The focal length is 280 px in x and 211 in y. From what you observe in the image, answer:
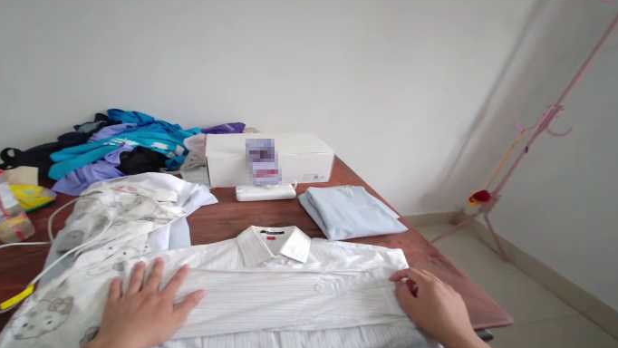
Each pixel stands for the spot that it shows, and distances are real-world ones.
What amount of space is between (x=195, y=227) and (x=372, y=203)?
15.88 inches

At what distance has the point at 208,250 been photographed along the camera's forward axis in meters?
0.499

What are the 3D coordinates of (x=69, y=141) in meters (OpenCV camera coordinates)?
(-0.731, -0.132, 0.784)

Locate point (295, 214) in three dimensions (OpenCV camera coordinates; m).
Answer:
(-0.033, 0.126, 0.657)

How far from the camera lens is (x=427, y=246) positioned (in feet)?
1.951

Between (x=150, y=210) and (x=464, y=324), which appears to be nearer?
(x=464, y=324)

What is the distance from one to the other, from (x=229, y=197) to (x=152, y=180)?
19.3 cm

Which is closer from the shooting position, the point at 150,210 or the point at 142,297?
the point at 142,297

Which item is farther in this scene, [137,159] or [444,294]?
[137,159]

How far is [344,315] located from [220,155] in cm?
52.4

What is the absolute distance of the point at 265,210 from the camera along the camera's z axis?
0.650m

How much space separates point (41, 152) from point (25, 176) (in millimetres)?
174

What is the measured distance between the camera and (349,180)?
33.68 inches

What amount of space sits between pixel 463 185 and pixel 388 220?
4.284 feet

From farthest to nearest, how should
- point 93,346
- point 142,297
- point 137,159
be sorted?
point 137,159
point 142,297
point 93,346

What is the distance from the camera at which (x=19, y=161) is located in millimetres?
692

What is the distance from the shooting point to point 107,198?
526 mm

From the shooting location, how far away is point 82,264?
0.395 metres

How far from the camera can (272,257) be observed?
0.487 m

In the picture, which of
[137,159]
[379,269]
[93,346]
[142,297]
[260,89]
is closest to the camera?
[93,346]

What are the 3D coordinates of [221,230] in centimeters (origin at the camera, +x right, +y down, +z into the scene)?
(-18.5, 15.7, 55.9)

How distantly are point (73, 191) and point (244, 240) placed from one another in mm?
540

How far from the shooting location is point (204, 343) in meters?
0.341
